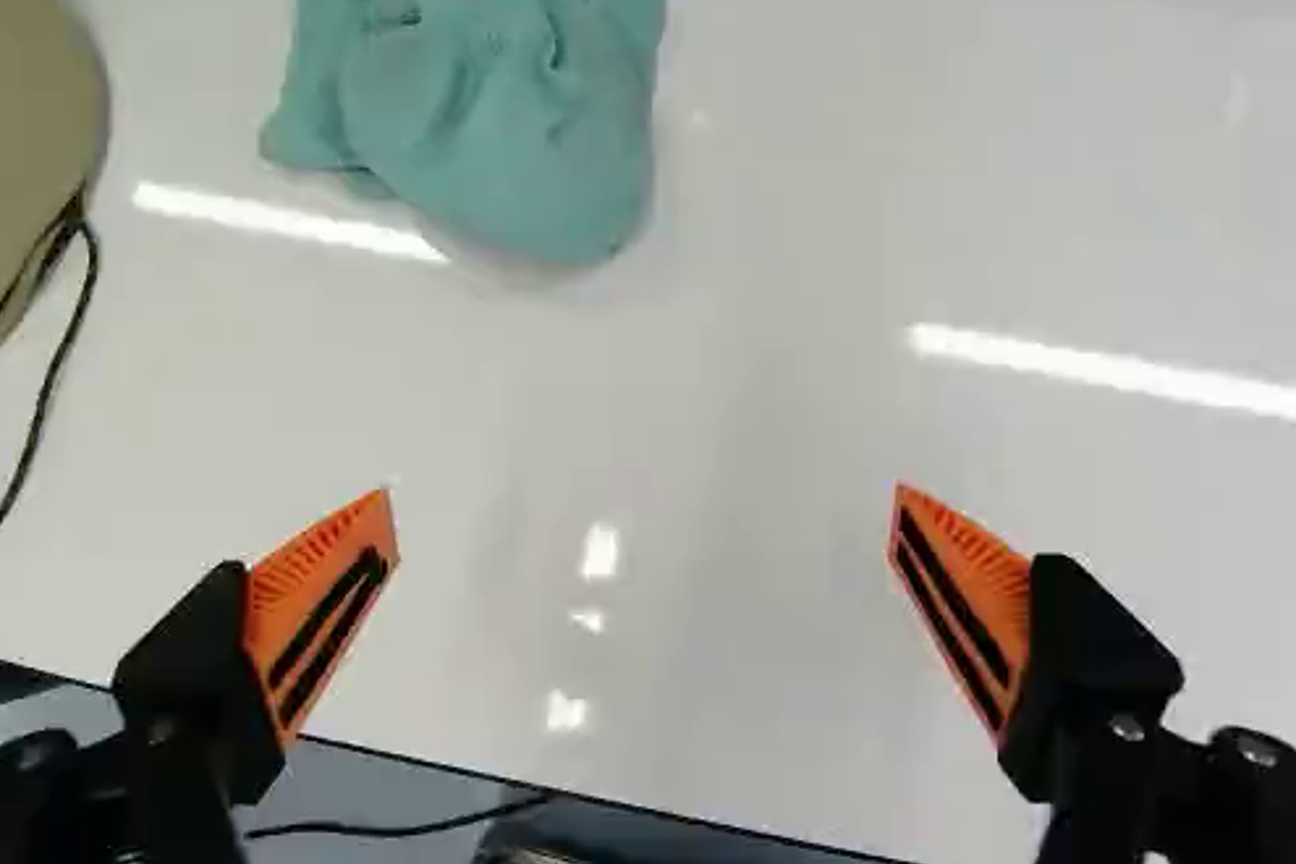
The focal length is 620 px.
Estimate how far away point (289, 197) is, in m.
0.351
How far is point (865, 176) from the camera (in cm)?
34.7
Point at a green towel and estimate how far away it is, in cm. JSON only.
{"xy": [472, 56], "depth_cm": 31.5}
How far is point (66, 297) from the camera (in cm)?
33.6
